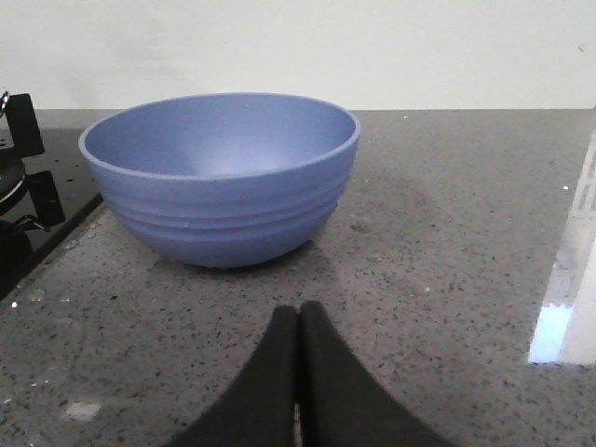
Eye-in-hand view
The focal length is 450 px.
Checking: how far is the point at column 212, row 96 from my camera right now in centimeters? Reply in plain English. It's roughly 32.0 centimetres from the lens.
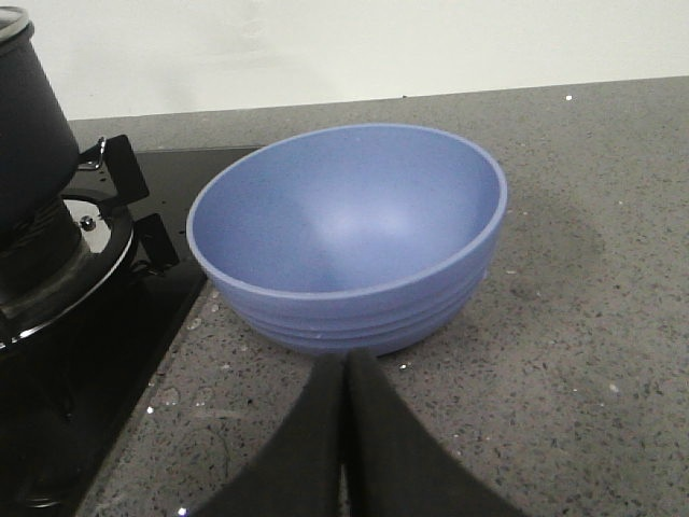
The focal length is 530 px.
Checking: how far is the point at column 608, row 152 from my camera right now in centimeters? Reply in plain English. It's roughly 38.8 centimetres from the lens.
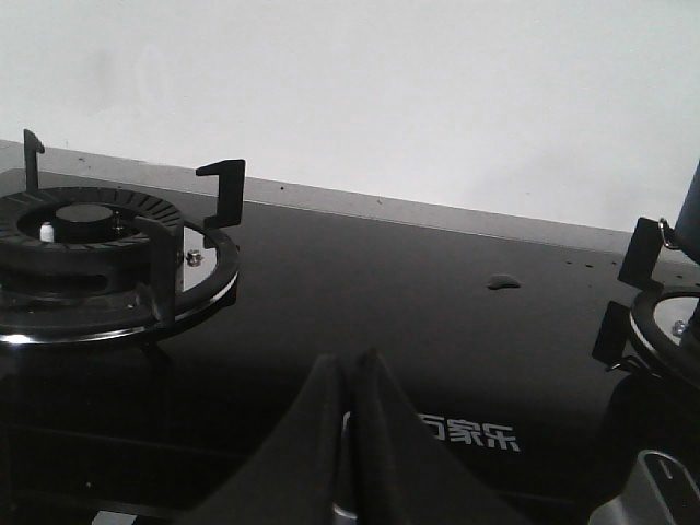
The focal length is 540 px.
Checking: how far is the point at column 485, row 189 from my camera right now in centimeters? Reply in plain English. It's roughly 57.4 centimetres from the lens.
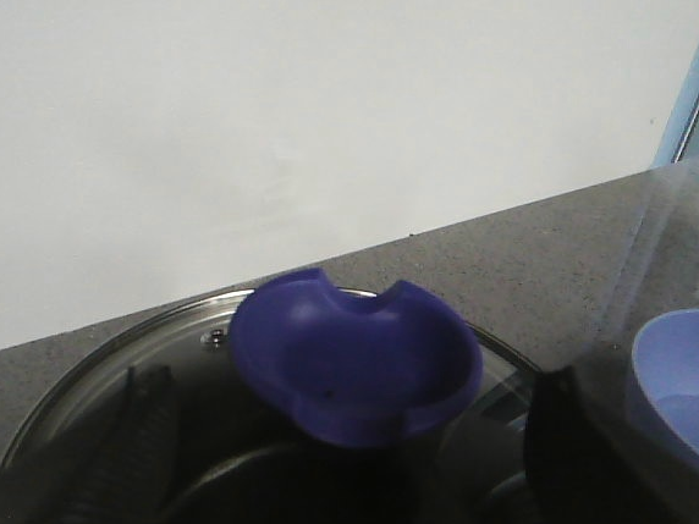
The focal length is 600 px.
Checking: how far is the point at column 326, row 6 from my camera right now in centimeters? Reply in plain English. It's roughly 38.9 centimetres from the lens.
